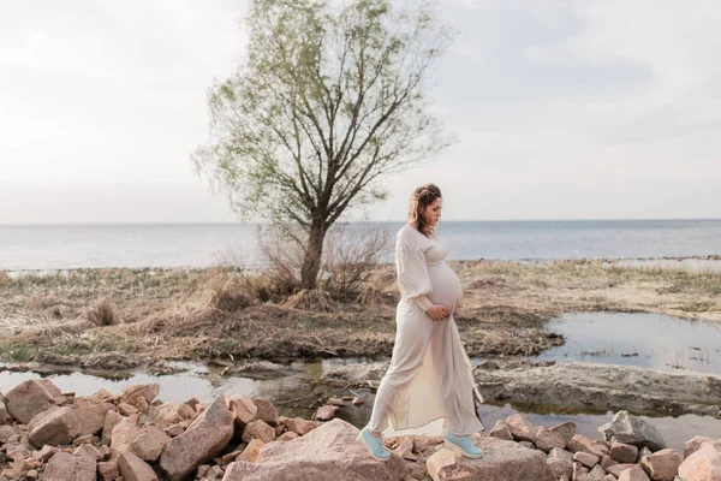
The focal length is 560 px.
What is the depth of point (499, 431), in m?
5.508
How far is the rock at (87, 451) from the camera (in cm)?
487.1
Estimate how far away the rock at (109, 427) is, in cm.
557.4
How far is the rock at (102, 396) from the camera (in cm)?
635.5
